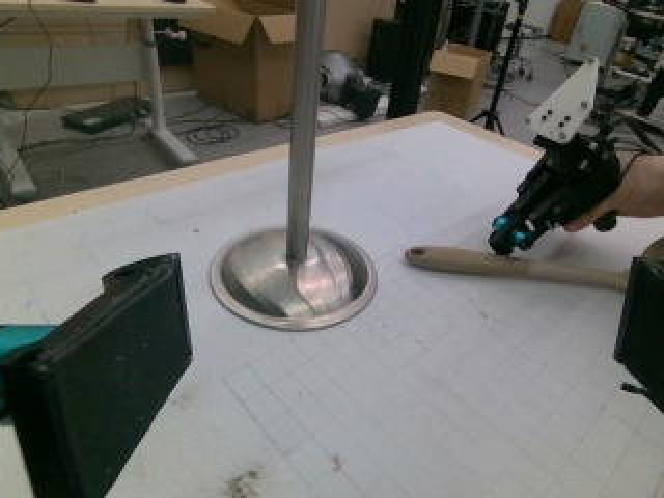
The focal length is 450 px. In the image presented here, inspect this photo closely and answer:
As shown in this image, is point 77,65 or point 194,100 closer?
point 77,65

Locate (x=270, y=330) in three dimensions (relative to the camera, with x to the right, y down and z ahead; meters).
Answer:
(-0.047, 0.064, 0.355)

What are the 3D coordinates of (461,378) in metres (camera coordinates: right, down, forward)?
(0.097, 0.097, 0.331)

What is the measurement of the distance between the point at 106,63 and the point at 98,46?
67 millimetres

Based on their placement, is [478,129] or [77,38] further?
[77,38]

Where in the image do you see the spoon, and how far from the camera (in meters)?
(540, 272), 0.437 meters

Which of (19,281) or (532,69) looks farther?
(532,69)

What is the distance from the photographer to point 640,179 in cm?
39.7

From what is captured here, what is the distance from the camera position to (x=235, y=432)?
0.923ft

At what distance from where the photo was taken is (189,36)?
2469mm

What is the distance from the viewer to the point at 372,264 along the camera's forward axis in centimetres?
43.3

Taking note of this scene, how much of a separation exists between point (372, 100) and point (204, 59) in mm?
941

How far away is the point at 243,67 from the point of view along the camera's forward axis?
2.31 meters

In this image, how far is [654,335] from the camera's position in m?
0.08

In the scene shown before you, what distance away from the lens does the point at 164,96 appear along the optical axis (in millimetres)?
2611

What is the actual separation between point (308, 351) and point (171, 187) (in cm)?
28.7

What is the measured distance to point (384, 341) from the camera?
35.5 centimetres

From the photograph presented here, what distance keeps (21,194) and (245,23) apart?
1.23 m
